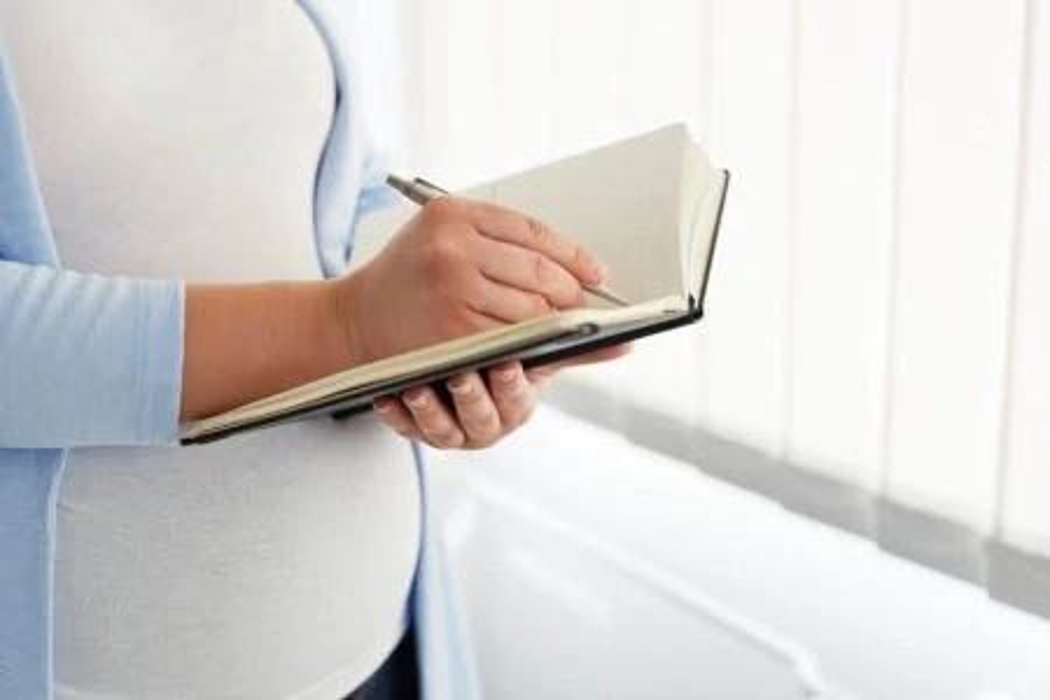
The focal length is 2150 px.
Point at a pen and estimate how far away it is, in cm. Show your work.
Location: (435, 192)
Endpoints: (388, 176), (628, 304)
Span in the image = sqrt((628 - 388)^2 + (304 - 176)^2) = 272 px
True span ≈ 12.9 cm
Distance from the camera = focal length * true span / span in the image = 2150 * 12.9 / 272 = 102.0 cm
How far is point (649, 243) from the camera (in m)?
0.926
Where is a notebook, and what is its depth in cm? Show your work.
Location: (582, 204)
Endpoints: (185, 442), (726, 180)
Span in the image = sqrt((726 - 185)^2 + (442 - 180)^2) = 601 px
True span ≈ 26.2 cm
Distance from the camera = focal length * true span / span in the image = 2150 * 26.2 / 601 = 93.7 cm
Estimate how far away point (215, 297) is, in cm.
92.8
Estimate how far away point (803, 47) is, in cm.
130.5
